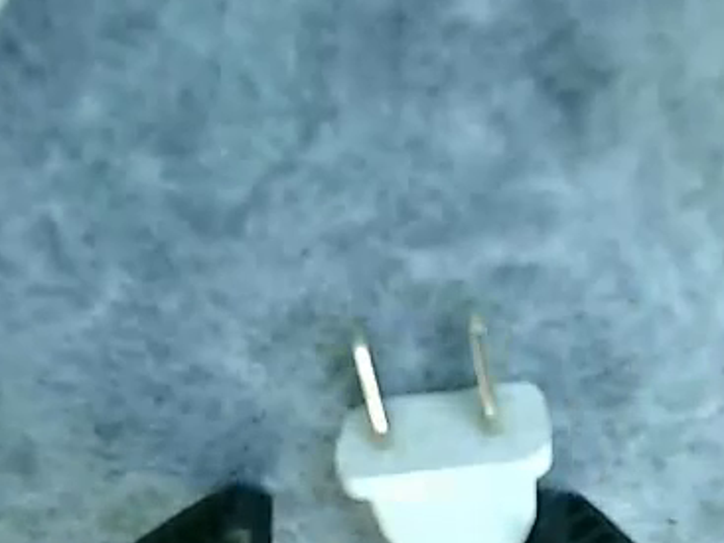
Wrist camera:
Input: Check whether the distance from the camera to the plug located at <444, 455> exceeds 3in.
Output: yes
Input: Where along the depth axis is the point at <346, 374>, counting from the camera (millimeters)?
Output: 118mm
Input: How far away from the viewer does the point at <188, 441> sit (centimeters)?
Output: 12cm
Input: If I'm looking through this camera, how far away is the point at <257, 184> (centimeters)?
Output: 11cm
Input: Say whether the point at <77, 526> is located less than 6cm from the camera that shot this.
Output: no
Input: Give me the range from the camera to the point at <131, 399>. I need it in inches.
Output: 5in
